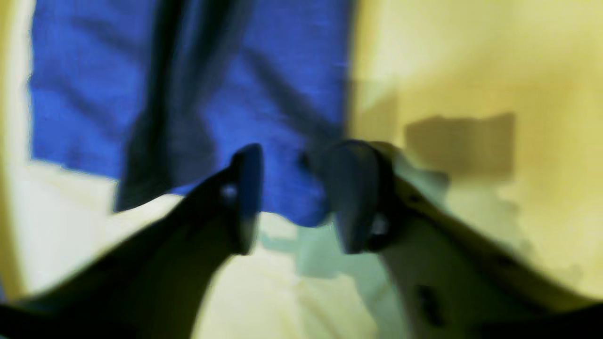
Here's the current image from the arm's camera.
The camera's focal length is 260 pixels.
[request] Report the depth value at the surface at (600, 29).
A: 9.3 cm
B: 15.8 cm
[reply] A
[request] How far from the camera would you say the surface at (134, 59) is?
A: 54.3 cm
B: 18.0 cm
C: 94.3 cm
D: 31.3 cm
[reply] B
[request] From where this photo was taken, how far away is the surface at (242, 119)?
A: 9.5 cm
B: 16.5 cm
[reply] B
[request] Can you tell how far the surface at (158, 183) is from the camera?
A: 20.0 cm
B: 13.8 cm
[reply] A
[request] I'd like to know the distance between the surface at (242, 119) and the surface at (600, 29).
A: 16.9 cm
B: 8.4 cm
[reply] A
